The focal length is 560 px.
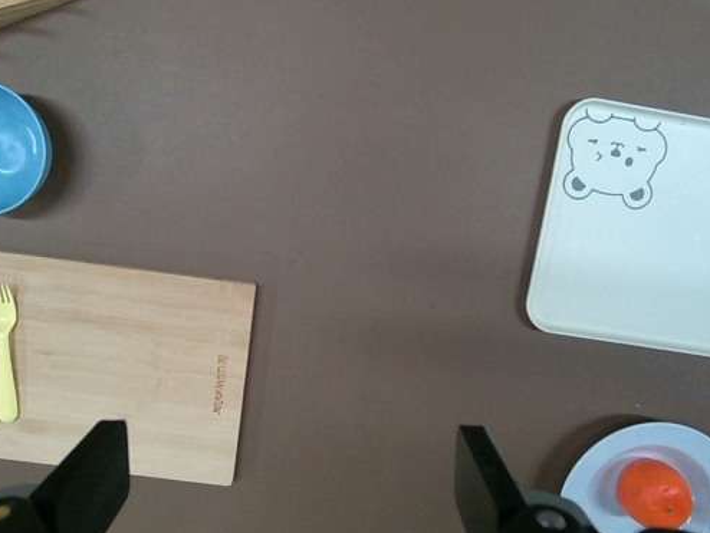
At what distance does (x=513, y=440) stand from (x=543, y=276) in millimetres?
199

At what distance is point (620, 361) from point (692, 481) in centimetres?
17.5

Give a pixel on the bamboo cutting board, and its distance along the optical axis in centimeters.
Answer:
[99,361], 61.1 centimeters

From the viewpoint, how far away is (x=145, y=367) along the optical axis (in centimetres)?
61.6

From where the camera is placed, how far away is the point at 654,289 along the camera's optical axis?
65.8 centimetres

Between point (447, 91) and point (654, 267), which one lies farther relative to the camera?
point (654, 267)

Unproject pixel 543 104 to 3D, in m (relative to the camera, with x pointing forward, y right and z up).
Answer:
(0.620, 0.209, 0.180)

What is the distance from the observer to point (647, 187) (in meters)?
0.640

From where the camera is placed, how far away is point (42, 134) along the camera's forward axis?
53.7 cm

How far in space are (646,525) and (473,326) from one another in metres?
0.292

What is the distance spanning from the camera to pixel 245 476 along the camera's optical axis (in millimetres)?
656

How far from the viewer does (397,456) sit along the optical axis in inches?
26.26

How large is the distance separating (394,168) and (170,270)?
0.901 ft

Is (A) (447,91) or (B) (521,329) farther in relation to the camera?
(B) (521,329)

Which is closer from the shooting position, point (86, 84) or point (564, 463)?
point (86, 84)

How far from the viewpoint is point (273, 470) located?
658 millimetres

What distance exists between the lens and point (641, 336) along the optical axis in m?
0.665

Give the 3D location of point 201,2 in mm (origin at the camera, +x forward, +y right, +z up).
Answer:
(575, -164, 283)
